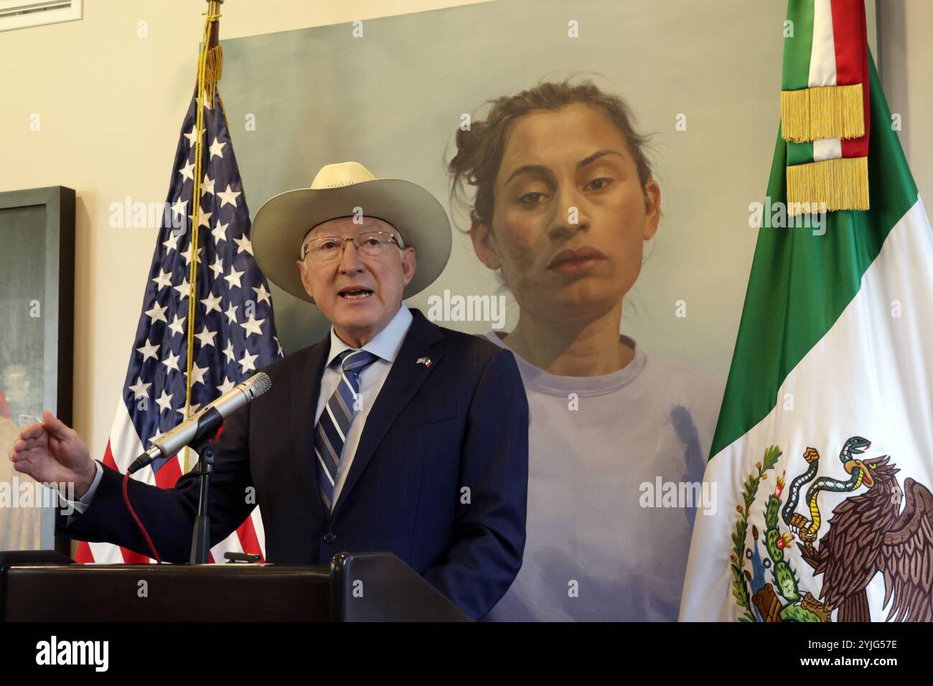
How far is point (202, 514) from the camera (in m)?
1.612
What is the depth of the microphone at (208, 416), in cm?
164.6
